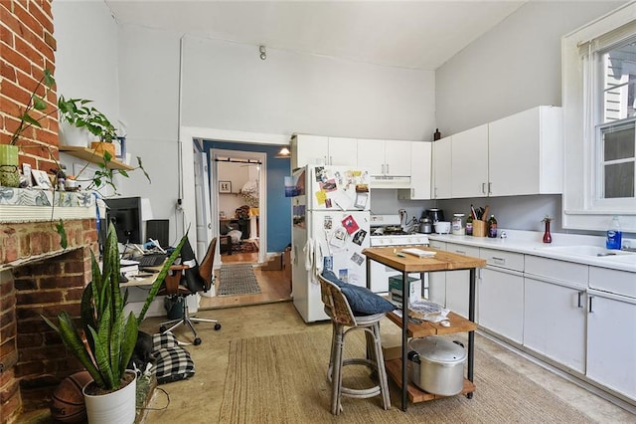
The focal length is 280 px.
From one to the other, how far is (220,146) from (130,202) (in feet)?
10.7

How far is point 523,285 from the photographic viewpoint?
2.30 metres

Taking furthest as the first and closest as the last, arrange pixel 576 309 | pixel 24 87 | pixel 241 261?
pixel 241 261
pixel 576 309
pixel 24 87

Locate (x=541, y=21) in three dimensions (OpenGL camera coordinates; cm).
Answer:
(212, 181, -269)

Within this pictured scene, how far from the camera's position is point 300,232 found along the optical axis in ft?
10.5

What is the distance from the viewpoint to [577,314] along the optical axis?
194 centimetres

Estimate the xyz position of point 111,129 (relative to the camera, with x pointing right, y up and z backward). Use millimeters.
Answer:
(-1529, 608, -2104)

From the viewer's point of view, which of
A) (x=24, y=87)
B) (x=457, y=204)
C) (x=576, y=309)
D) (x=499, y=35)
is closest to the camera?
(x=24, y=87)

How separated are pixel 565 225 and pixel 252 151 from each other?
4908 millimetres

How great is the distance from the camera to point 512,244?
2609 mm

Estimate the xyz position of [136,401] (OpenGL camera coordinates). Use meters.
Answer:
(-1.00, -1.05, -1.57)

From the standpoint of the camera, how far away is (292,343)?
256cm

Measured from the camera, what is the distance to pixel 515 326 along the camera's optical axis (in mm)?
2371

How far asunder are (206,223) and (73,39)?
235cm

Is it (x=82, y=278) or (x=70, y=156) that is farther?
(x=70, y=156)

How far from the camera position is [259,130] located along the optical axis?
350cm

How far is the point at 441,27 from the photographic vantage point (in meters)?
3.13

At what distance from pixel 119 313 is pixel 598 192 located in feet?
11.4

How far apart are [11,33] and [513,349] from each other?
3765mm

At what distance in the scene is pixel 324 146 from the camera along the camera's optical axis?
3.39m

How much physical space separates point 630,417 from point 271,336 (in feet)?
8.19

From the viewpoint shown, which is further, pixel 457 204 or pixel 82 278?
pixel 457 204
